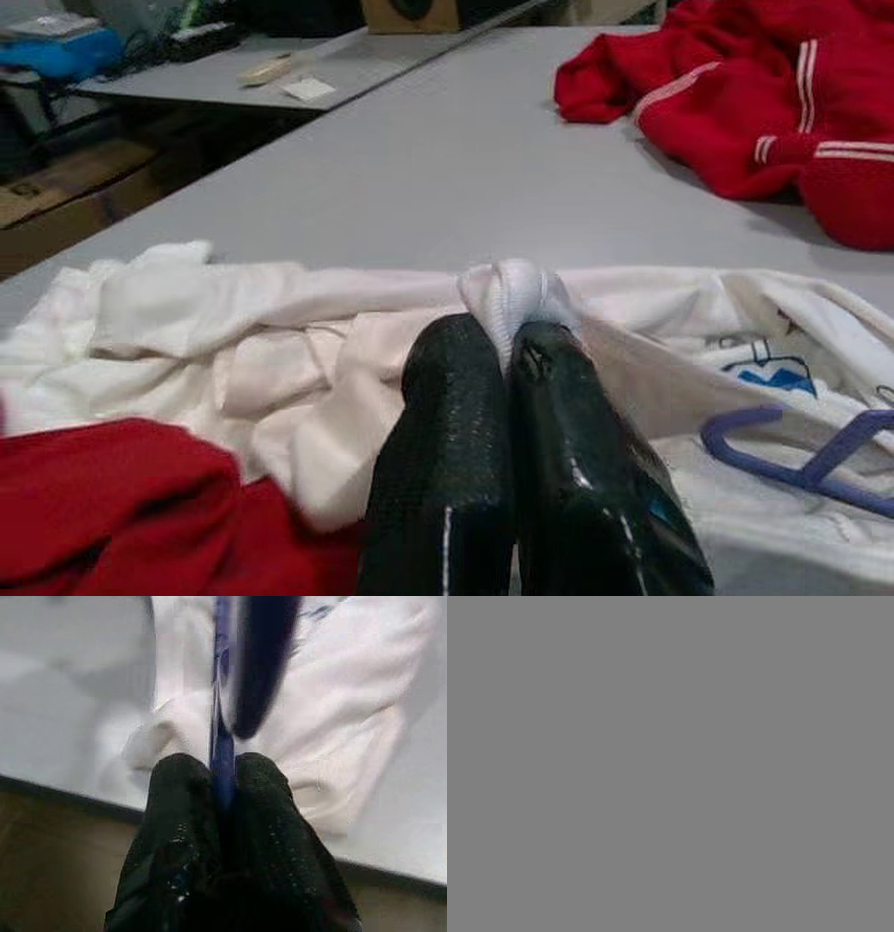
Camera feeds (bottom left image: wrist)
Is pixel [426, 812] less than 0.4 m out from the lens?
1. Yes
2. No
1
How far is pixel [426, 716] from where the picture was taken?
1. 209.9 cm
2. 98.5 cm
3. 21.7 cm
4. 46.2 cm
3
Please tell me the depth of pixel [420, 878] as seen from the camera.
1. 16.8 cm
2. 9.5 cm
1
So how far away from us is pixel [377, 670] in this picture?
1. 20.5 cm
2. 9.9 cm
1
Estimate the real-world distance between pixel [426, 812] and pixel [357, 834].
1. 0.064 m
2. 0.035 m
2
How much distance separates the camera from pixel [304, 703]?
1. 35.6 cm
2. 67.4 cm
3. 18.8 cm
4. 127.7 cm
3
